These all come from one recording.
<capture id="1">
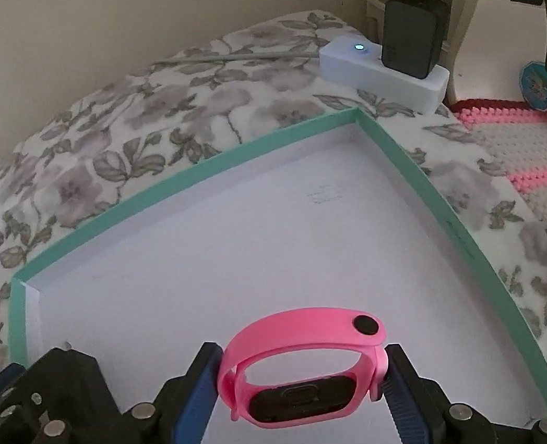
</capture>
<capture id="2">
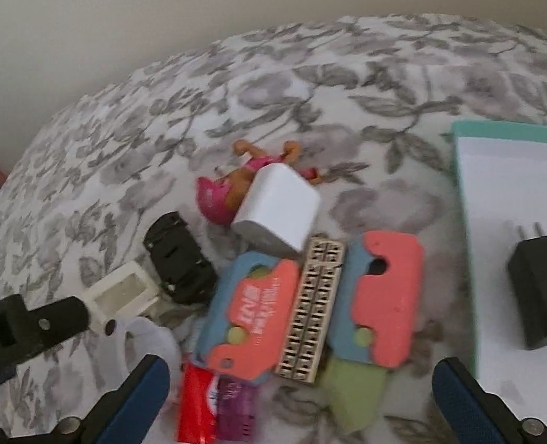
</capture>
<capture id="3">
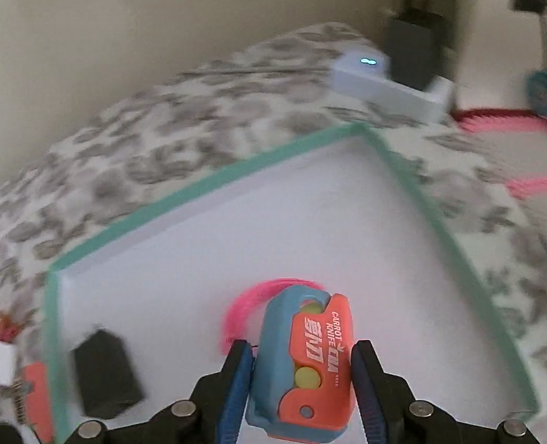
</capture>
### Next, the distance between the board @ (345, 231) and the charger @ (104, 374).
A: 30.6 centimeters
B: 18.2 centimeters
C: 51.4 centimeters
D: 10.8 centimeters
B

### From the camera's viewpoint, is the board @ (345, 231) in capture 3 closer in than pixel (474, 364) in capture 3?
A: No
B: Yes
A

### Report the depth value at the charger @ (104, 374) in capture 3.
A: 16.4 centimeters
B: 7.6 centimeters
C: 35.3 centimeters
A

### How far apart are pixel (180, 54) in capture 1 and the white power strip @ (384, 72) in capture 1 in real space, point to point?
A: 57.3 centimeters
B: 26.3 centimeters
B

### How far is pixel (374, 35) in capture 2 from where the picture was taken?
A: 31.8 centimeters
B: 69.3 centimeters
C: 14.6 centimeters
A

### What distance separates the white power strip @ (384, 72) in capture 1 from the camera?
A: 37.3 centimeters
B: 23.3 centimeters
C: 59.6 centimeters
B

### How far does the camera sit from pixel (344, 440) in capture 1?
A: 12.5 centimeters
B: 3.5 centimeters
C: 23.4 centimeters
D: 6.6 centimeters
A

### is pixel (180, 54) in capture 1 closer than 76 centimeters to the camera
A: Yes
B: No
A

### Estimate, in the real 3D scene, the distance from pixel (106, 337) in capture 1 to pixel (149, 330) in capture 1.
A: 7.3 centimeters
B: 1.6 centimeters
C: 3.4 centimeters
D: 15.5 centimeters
C

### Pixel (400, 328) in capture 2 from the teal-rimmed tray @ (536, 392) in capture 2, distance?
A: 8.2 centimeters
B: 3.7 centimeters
A

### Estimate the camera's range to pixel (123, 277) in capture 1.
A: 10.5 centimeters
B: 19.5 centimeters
B

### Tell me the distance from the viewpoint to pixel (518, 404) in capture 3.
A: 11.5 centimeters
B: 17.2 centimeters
A

